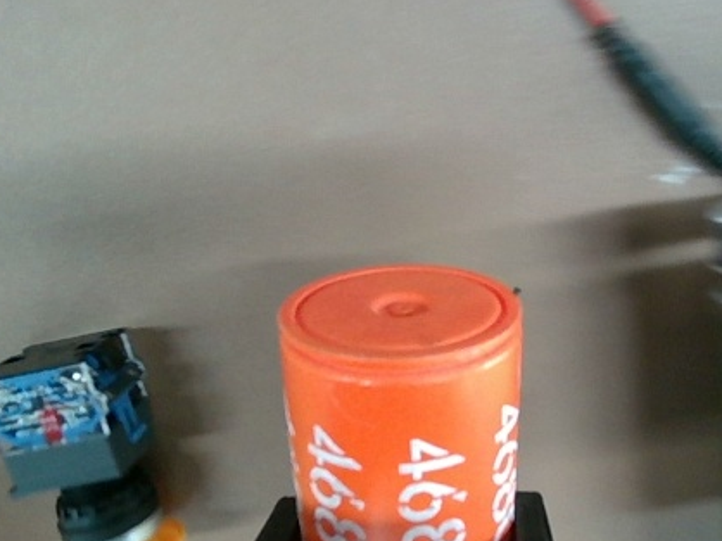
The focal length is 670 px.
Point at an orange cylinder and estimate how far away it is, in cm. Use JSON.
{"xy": [399, 355], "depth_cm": 11.1}
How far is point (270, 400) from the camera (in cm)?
22.9
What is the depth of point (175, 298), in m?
0.215
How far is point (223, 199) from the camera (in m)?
0.206
